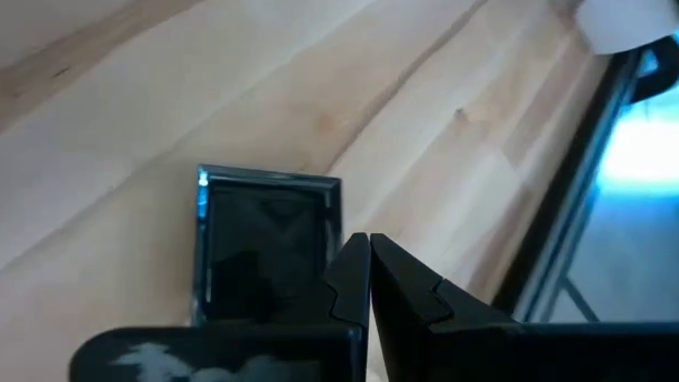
* **camera proximity the square plate at [331, 221] vs the point at [371, 244]:** the point at [371, 244]
* **depth reading for the point at [468, 12]:** 265mm
* **farthest of the point at [171, 144] and the point at [482, 43]:** the point at [482, 43]
* **camera-to-point at [522, 228] distance:** 250mm
* **the point at [545, 314] depth:** 223mm
